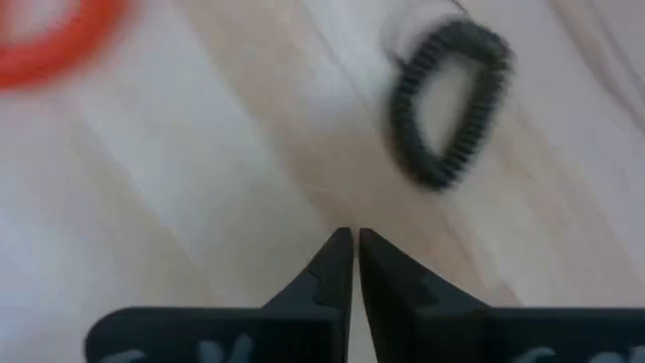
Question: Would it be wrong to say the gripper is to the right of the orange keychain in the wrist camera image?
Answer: No.

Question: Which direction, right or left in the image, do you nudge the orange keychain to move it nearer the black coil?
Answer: Right.

